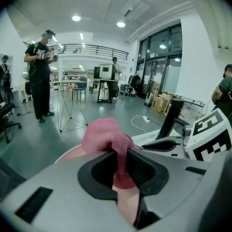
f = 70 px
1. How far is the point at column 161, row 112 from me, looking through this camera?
2.21 metres
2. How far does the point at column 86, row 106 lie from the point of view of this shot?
1.84 metres
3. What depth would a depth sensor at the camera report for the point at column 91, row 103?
2.09 metres
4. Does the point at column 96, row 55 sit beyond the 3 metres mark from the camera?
yes
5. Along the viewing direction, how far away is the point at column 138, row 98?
4.30 metres
